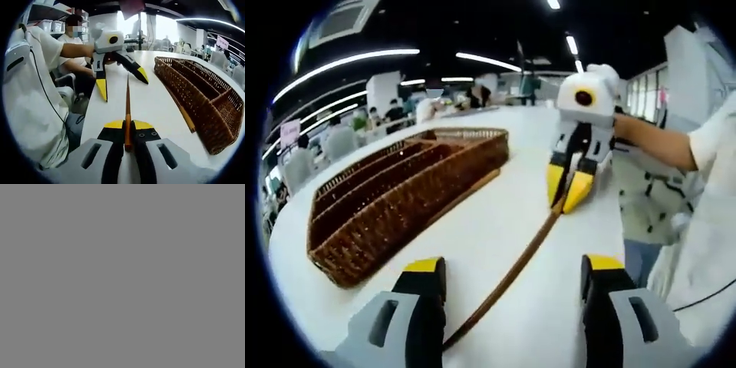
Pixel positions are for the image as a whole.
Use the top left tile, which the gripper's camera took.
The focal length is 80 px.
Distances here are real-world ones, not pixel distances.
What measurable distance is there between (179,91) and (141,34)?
92.1cm

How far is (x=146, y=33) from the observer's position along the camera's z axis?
3.133 m

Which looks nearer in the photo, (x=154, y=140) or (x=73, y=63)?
(x=154, y=140)

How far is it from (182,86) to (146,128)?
0.415ft

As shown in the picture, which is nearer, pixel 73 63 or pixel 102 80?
pixel 102 80

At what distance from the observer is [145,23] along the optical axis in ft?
9.508

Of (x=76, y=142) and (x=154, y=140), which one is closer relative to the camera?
(x=154, y=140)

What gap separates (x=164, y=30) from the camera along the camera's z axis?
3.010 m

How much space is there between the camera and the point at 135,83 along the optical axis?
0.223 meters

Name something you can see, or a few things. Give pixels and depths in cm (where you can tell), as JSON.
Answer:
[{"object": "basket", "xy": [199, 92]}, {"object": "chopstick", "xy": [127, 111], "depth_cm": 13.6}]

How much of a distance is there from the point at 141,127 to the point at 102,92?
107 millimetres

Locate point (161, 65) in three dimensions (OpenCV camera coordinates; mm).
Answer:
(110, -63, 237)

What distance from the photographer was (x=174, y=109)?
0.461ft

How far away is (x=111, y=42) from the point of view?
0.611 feet

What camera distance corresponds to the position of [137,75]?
22.6 cm

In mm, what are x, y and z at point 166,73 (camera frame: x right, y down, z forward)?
(115, -36, 210)

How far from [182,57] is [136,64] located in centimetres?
59.3

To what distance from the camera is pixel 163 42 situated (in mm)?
2790
